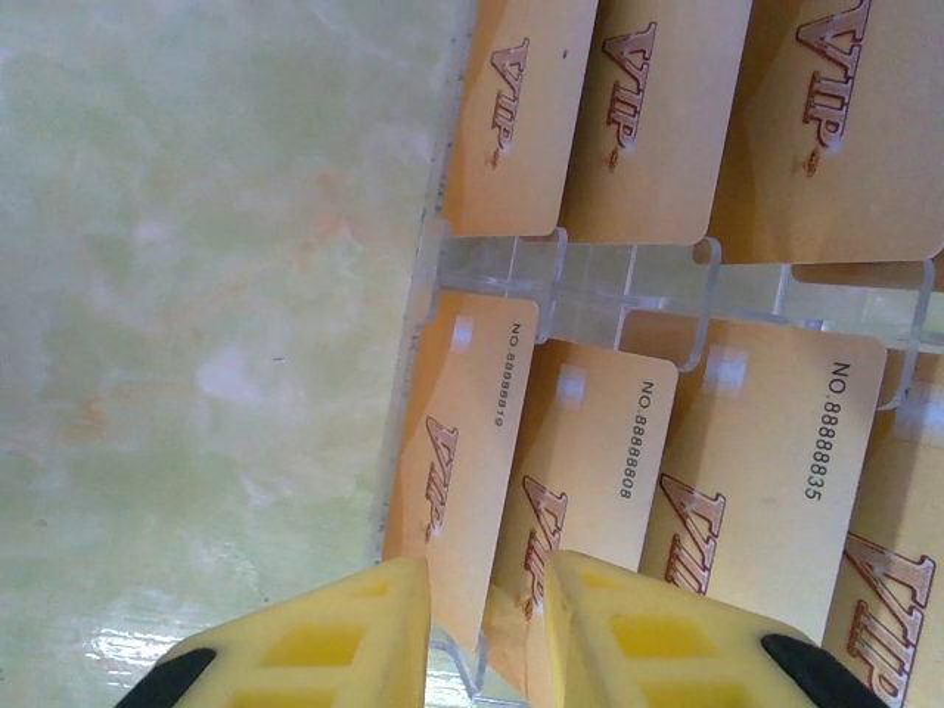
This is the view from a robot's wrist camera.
distance from camera to the card at <474, 357>?
[A] 15 cm [B] 31 cm
[A] 15 cm
Lining up with the card at <474, 357> — what's the left/right and up/down move for the gripper? A rough figure will do.
Left by 0 cm, up by 1 cm
